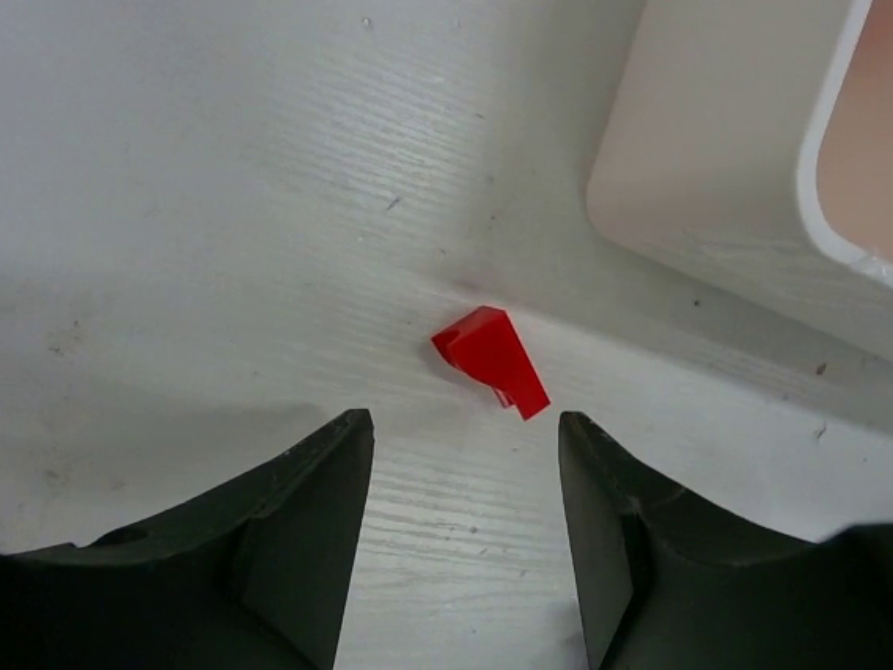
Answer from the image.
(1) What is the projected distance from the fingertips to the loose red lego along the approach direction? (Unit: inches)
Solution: 0.9 inches.
